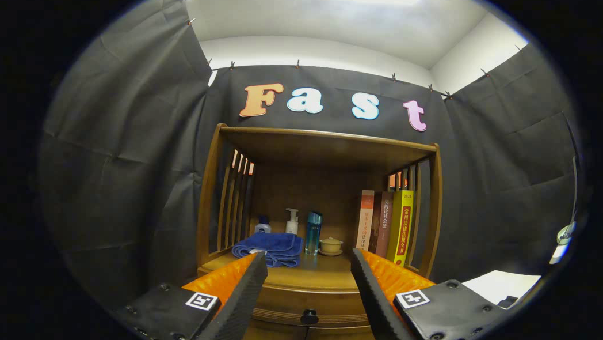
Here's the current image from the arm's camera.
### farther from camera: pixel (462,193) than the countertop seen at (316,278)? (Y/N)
Y

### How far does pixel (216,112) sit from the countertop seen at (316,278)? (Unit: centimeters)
133.1 cm

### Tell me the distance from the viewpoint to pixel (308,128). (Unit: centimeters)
120.8 cm

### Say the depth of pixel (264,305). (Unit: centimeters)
33.6 cm

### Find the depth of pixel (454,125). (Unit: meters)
1.295 m

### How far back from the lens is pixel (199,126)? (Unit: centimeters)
119.3 cm

